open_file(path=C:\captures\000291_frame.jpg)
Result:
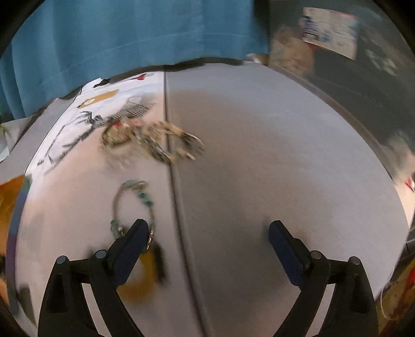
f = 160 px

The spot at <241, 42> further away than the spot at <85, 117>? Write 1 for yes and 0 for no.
1
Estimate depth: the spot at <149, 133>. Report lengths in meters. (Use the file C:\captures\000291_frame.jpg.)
0.191
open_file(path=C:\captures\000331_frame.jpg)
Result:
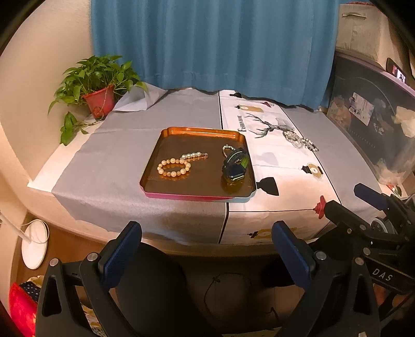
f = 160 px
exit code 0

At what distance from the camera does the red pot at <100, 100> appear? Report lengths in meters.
0.500
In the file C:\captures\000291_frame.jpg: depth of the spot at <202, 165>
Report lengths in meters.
0.156
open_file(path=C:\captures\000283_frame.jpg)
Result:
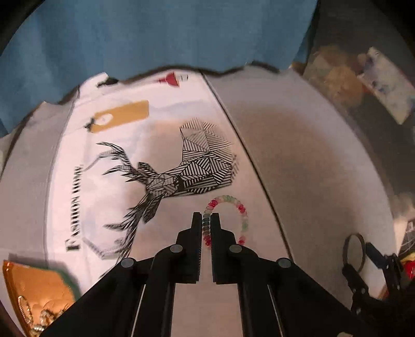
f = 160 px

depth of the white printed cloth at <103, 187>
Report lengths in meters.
0.174
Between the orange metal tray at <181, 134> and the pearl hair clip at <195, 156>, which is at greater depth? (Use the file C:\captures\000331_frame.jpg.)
orange metal tray
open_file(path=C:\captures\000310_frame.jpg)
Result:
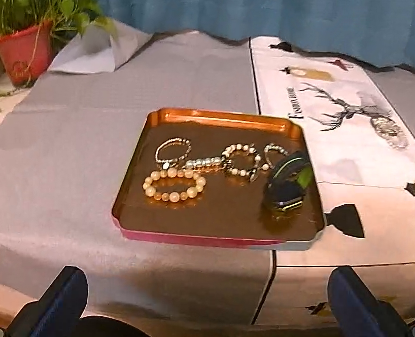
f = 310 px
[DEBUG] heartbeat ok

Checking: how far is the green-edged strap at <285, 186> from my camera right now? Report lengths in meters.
0.382
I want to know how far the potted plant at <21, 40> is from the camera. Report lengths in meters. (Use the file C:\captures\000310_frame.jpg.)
0.545
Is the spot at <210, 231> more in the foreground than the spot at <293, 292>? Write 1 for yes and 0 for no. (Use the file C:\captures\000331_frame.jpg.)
1
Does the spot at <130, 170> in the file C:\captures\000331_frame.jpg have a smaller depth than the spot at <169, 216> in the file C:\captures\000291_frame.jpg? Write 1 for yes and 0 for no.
0
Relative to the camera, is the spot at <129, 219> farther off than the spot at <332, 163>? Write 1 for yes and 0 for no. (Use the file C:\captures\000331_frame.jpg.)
0
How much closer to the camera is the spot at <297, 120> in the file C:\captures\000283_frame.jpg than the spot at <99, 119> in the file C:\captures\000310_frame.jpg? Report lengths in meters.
0.262
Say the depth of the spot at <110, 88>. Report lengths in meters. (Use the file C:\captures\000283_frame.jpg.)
0.281
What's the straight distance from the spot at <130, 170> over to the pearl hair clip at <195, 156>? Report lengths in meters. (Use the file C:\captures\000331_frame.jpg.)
0.171
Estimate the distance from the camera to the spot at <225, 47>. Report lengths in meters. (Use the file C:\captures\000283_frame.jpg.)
0.238
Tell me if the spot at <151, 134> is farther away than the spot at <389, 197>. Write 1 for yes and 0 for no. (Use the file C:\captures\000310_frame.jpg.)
1
